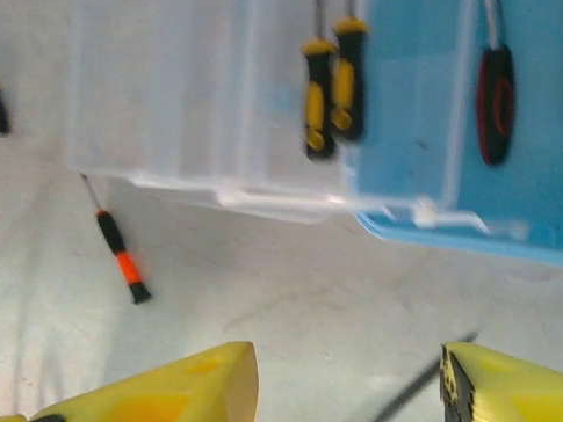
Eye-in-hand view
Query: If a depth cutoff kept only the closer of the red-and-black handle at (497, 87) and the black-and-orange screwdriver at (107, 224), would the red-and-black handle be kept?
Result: yes
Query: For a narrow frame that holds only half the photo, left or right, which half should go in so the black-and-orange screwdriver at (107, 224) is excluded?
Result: right
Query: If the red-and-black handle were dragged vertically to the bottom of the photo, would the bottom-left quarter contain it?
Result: no
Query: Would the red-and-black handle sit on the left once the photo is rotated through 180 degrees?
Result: yes
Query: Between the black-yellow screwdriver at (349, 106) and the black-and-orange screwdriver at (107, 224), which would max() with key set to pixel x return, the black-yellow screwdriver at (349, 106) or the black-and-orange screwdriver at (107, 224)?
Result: the black-yellow screwdriver
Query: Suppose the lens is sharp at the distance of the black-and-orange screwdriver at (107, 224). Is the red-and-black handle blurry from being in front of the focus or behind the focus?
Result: in front of the focus
